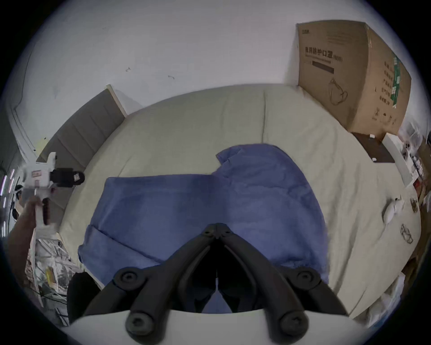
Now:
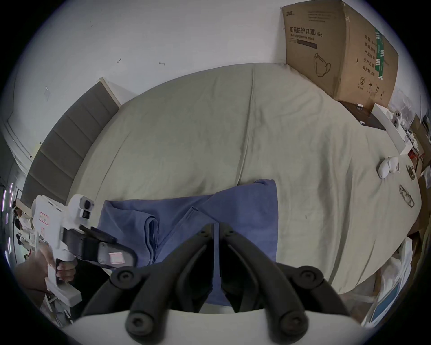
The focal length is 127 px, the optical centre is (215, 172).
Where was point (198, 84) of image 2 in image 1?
[207, 104]
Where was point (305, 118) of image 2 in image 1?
[319, 160]
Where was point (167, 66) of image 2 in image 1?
[176, 80]
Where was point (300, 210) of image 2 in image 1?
hidden
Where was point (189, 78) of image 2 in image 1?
[198, 95]
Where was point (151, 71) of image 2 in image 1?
[160, 83]
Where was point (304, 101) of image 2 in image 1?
[319, 136]
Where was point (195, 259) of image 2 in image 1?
on the gripper
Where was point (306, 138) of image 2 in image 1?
[319, 186]
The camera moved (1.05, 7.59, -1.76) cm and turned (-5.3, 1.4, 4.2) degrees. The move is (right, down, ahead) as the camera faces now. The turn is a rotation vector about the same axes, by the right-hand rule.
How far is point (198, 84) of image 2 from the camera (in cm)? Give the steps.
Match in image 1: (207, 104)
Lens distortion: too large to triangulate
Estimated depth ≈ 56.3 cm
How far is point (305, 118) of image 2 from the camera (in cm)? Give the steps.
Match in image 1: (319, 160)
Lens distortion: too large to triangulate
Estimated depth ≈ 28.4 cm
